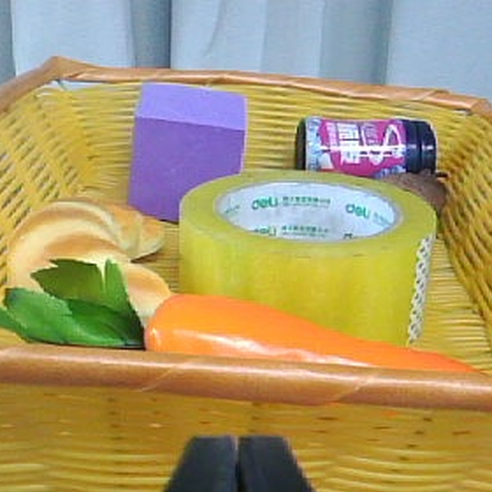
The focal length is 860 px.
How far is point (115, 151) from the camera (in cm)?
53.7
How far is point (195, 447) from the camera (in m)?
0.11
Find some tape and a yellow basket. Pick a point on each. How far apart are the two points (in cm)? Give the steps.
Tape: at (310, 255), depth ≈ 31.7 cm
Yellow basket: at (104, 447), depth ≈ 23.5 cm
Offset across the image ≈ 8.4 cm
Depth offset = 31.7 − 23.5 = 8.2 cm
Total distance = √(offset across the image² + depth offset²) = √(8.4² + 8.2²) = 11.7 cm
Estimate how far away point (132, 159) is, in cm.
46.0
